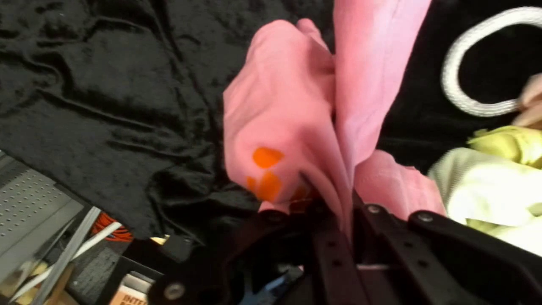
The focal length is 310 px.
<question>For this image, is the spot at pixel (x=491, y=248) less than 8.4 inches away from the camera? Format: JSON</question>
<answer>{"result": true}</answer>
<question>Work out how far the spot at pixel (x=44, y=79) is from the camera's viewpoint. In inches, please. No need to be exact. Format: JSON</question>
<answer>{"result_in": 12}</answer>
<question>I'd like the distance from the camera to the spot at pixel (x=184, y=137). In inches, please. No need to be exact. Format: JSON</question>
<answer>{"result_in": 13}</answer>
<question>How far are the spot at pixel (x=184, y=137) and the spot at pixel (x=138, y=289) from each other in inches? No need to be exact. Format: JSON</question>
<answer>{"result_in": 27}</answer>
